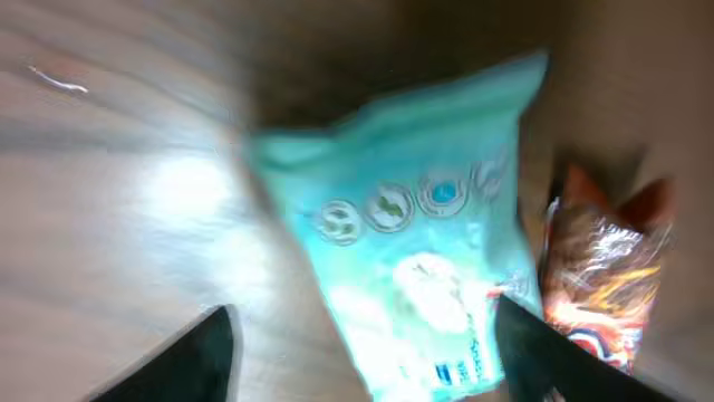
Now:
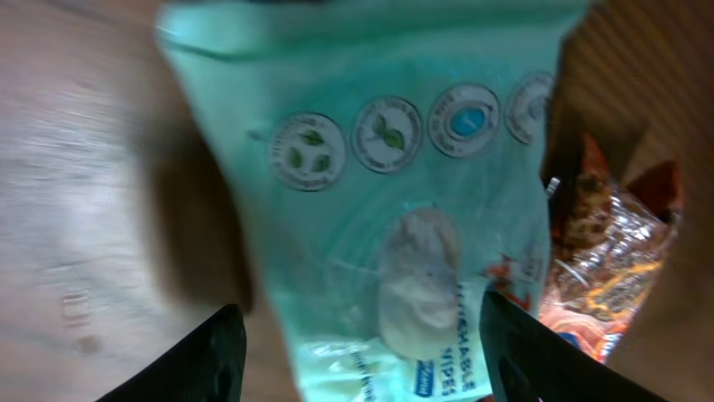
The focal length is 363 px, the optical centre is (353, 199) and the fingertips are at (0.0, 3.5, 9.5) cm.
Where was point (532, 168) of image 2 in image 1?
[503, 216]
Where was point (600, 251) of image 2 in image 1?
[595, 262]
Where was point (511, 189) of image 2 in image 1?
[487, 233]
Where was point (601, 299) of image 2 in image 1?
[610, 301]
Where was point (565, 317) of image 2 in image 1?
[580, 316]
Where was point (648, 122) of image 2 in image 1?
[647, 146]
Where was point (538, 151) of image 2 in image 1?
[504, 200]
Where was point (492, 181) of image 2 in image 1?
[471, 230]
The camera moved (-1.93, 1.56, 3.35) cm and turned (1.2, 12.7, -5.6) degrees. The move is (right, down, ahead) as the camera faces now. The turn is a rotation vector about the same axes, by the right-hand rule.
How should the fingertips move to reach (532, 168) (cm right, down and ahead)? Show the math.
Match in image 1: (503, 216)
Lens distortion: small
With the camera's turn undone = (503, 216) rotated by (-1.2, -12.7, 5.6) degrees = (413, 232)
Shift in x = 413 - 532 = -119 px
Pixels from centre = 413 - 353 = 60 px
Depth = (focal length * move right - pixels from centre * move ahead) / shift = (363 * (-1.93) - 60 * 3.35) / (-119) = (-700.59 - 201) / (-119) = -901.59 / (-119) = 7.6 cm
Right of the camera = (x - centre x) * depth / focal length = (532 - 353) * 7.6 / 363 = 3.7 cm
Down from the camera = (y - centre y) * depth / focal length = (168 - 199) * 7.6 / 363 = -0.6 cm
From the fingertips = (right, down, depth) - fingertips = (3.7, -0.6, 7.6) - (0.0, 3.5, 9.5) = (3.7, -4.1, -1.9) cm
Between the fingers? no
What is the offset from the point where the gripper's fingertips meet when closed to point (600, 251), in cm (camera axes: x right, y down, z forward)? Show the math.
Match in image 1: (595, 262)
Lens distortion: small
With the camera's turn undone = (595, 262) rotated by (-1.2, -12.7, 5.6) degrees = (487, 280)
Shift in x = 487 - 600 = -113 px
Pixels from centre = 487 - 353 = 134 px
Depth = (focal length * move right - pixels from centre * move ahead) / shift = (363 * (-1.93) - 134 * 3.35) / (-113) = (-700.59 - 448.9) / (-113) = -1149.49 / (-113) = 10.2 cm
Right of the camera = (x - centre x) * depth / focal length = (600 - 353) * 10.2 / 363 = 6.9 cm
Down from the camera = (y - centre y) * depth / focal length = (251 - 199) * 10.2 / 363 = 1.5 cm
From the fingertips = (right, down, depth) - fingertips = (6.9, 1.5, 10.2) - (0.0, 3.5, 9.5) = (6.9, -2.0, 0.7) cm
Between the fingers? no
